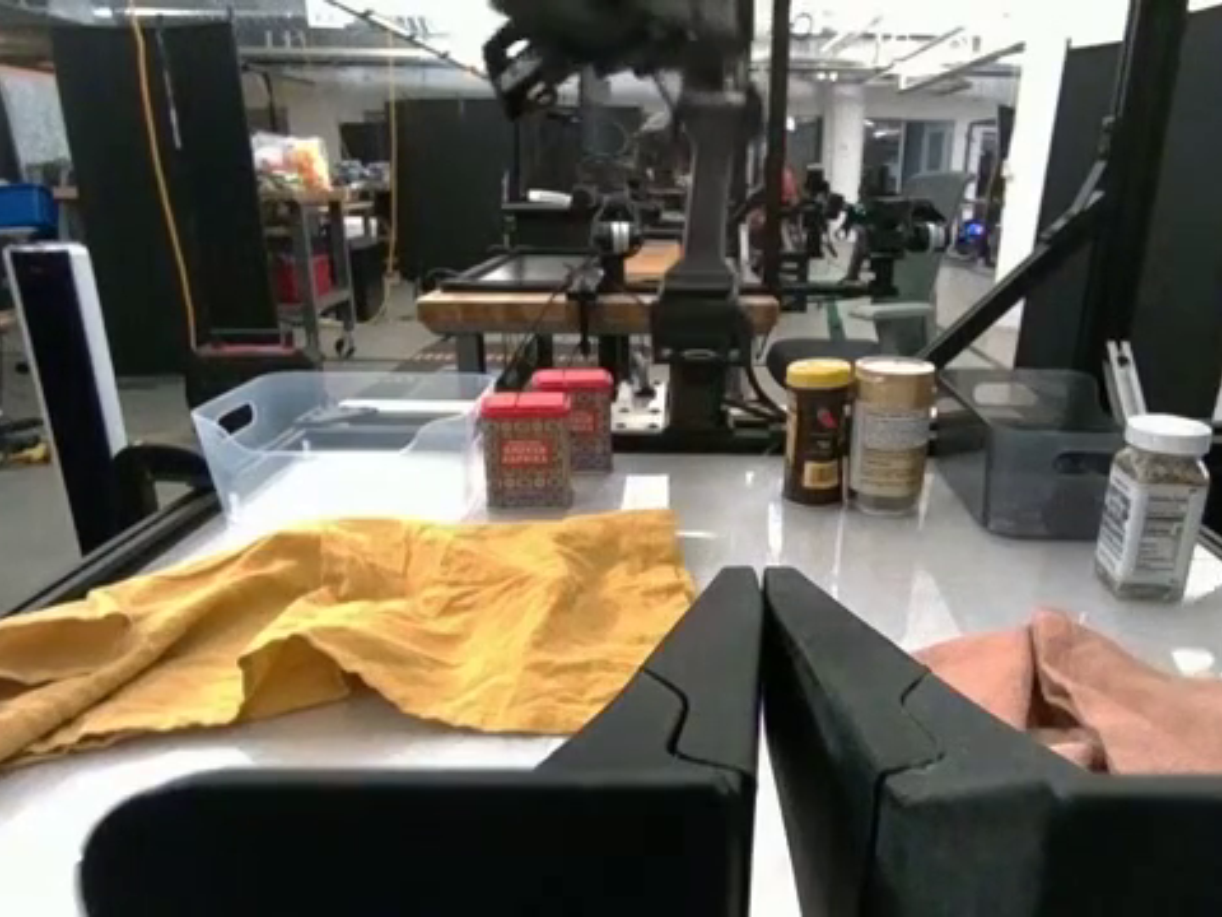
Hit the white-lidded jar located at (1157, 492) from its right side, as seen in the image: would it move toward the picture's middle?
Yes
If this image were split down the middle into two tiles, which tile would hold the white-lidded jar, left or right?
Right
